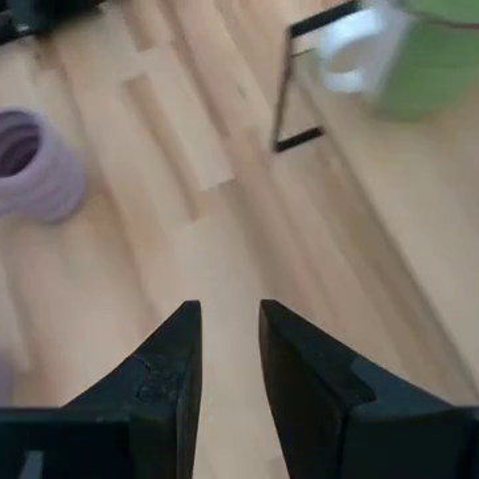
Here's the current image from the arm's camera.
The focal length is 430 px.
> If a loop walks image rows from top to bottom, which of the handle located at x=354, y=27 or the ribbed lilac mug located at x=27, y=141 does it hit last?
the ribbed lilac mug
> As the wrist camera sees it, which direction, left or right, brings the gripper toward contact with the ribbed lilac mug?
left
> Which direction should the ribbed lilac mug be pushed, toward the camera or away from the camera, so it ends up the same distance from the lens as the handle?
toward the camera
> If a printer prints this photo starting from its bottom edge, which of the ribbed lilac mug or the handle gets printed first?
the ribbed lilac mug
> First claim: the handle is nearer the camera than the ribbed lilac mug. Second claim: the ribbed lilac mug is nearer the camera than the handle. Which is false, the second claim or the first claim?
the second claim
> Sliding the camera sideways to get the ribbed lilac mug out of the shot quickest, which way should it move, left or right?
right
